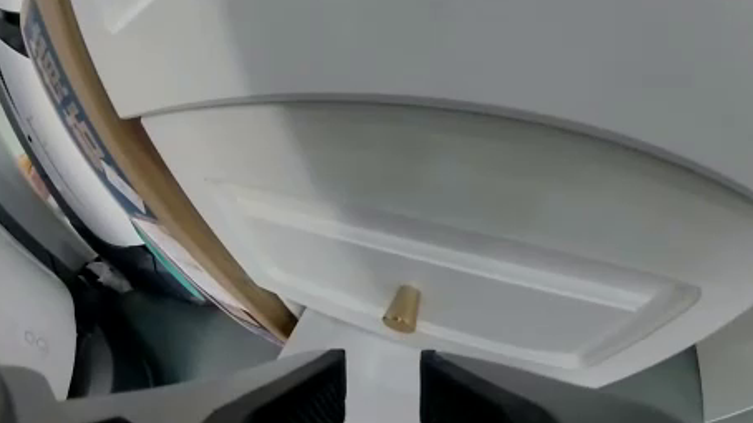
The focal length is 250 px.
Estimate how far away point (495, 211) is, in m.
0.085
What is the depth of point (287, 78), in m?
0.061
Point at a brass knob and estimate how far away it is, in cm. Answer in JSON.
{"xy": [402, 309], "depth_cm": 13.7}
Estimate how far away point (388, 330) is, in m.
0.216
